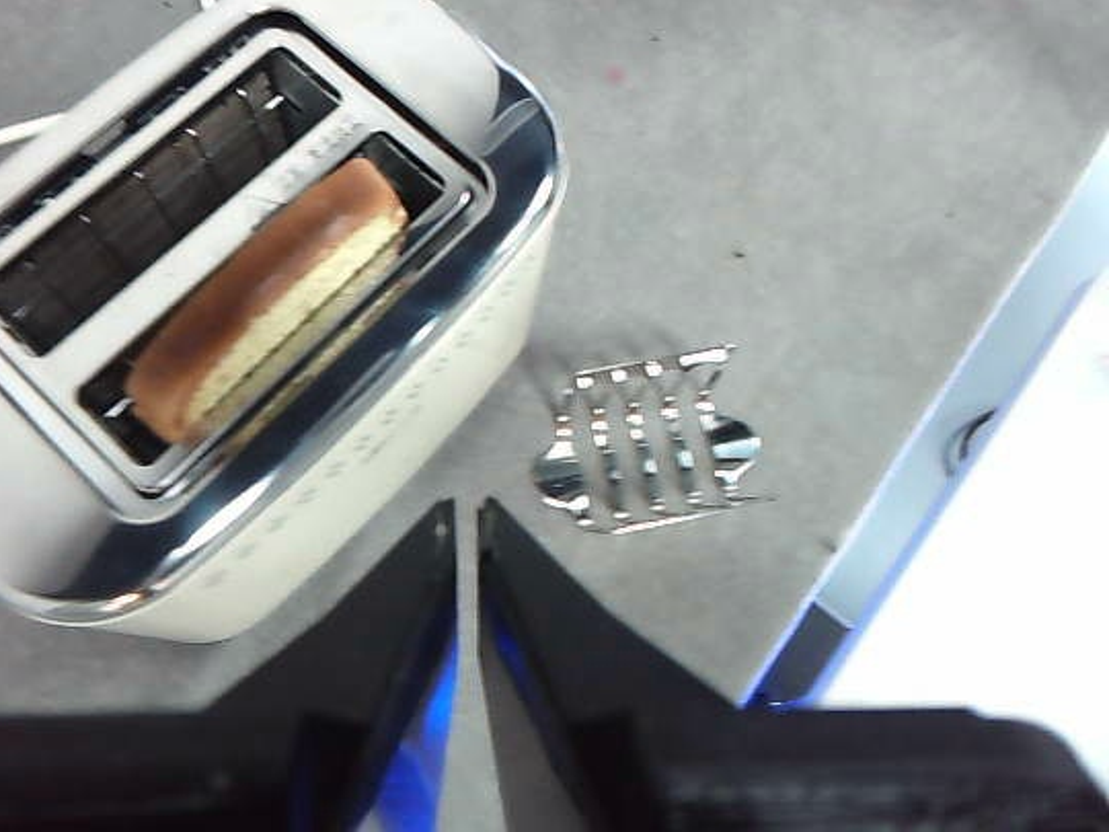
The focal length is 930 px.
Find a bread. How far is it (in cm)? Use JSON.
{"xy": [257, 307], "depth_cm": 26.6}
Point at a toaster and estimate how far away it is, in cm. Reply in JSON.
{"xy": [21, 307], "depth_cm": 32.5}
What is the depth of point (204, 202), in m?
0.38
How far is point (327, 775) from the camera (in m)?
0.06
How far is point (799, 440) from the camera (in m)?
0.49
